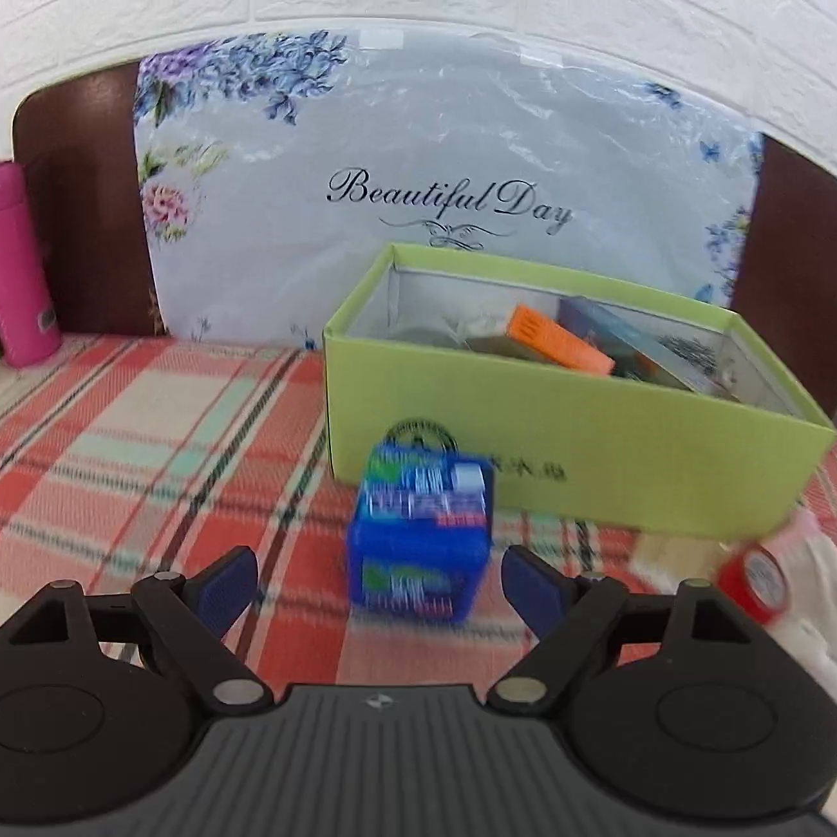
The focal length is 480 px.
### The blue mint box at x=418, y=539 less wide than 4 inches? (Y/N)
Y

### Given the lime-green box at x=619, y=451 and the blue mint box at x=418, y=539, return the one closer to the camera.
the blue mint box

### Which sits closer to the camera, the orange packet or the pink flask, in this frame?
the orange packet

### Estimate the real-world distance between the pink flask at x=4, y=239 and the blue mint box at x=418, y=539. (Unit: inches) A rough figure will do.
16 inches

